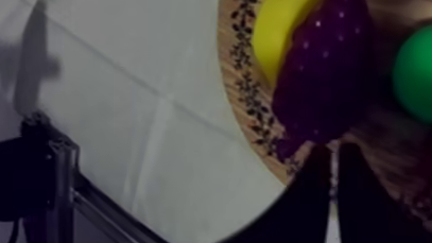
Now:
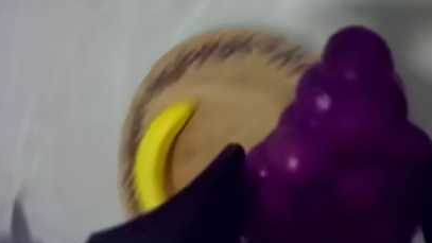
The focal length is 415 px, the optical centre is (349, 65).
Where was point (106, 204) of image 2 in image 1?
[182, 19]
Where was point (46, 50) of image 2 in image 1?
out of view
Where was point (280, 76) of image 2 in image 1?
out of view
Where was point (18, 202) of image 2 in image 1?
[42, 5]
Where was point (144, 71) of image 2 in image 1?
out of view
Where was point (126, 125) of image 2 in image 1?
out of view
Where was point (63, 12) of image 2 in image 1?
out of view
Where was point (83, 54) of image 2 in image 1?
out of view
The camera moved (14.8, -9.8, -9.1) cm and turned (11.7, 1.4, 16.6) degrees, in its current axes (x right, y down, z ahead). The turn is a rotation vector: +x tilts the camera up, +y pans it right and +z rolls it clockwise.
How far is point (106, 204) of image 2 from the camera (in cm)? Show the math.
Match in image 1: (182, 19)
Lens distortion: too large to triangulate
Depth ≈ 42.2 cm
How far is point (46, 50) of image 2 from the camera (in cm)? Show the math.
Match in image 1: out of view, so can't triangulate
Depth ≈ 46.0 cm
